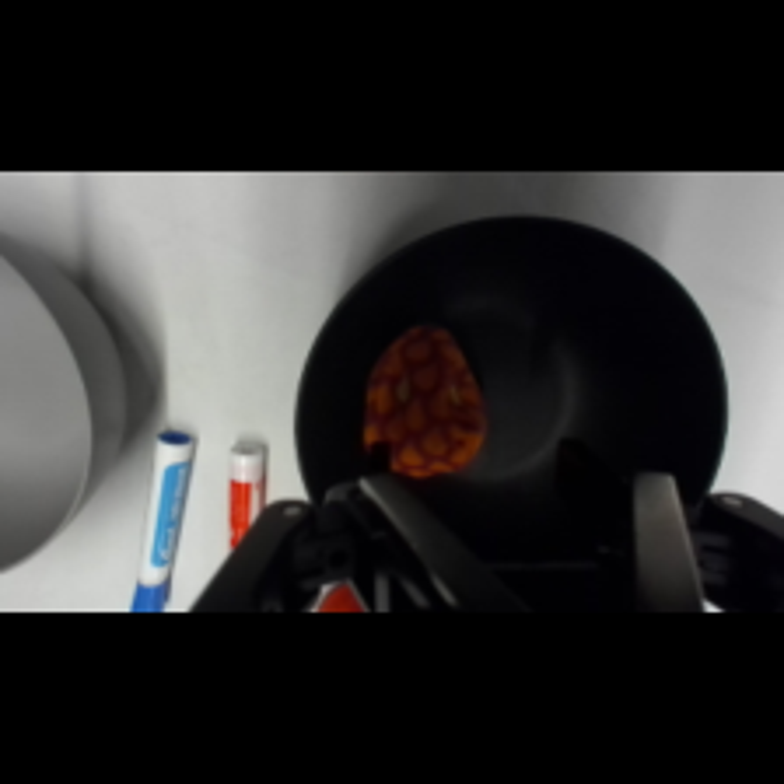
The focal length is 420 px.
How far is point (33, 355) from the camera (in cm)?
23.4
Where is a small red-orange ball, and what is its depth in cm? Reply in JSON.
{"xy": [425, 404], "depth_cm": 20.3}
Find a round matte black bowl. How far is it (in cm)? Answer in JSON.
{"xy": [673, 334], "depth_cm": 17.4}
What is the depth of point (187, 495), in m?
0.251
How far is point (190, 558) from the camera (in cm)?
26.3
